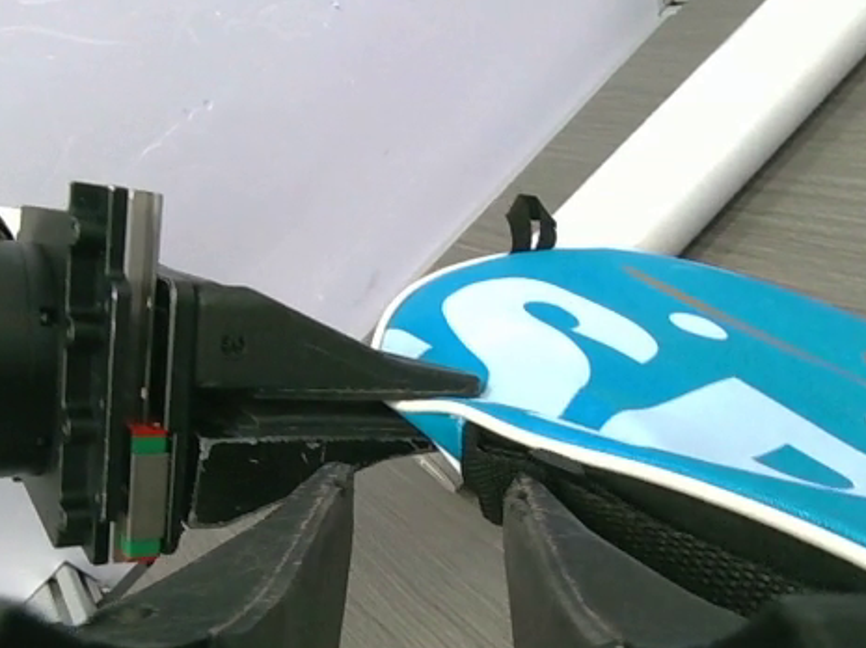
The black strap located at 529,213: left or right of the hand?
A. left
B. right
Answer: B
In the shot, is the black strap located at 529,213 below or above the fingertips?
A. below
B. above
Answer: B
